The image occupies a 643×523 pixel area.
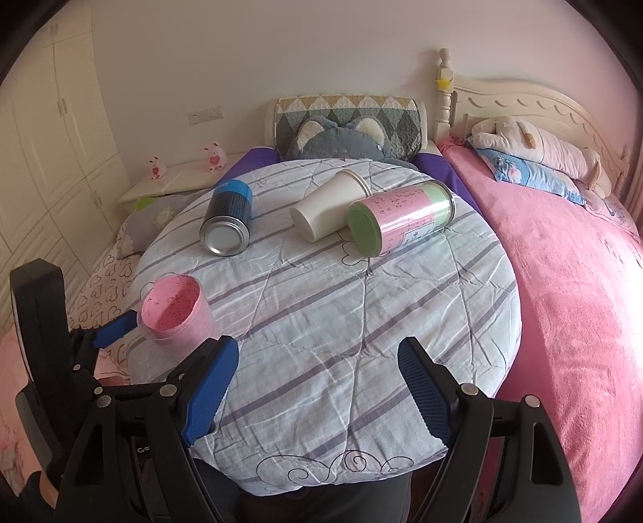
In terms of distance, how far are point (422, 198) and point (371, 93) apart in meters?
1.093

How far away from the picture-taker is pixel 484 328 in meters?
0.205

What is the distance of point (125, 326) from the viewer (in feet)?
0.591

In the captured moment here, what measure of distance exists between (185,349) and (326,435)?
0.437ft

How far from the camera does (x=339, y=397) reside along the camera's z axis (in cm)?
18.2

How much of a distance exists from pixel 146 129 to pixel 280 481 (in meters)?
1.991

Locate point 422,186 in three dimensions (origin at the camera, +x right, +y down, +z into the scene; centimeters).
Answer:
(13.2, -11.2, 27.8)

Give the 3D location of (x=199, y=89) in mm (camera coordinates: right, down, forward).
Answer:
(-690, -1096, 1029)

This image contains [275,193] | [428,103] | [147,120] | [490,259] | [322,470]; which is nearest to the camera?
[322,470]

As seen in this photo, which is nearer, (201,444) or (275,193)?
(201,444)

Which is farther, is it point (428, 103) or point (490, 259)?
point (428, 103)

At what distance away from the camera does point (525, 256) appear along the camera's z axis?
0.474 meters

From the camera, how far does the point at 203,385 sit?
0.247 ft

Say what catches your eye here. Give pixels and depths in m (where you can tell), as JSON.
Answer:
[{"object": "pink bed", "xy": [571, 282]}, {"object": "blue-and-black metal can", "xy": [229, 217], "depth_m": 0.279}, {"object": "white cup", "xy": [328, 205], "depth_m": 0.291}]

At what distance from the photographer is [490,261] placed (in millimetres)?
266

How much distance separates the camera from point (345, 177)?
0.994 ft

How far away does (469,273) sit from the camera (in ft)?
0.840

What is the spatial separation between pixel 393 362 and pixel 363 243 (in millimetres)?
144
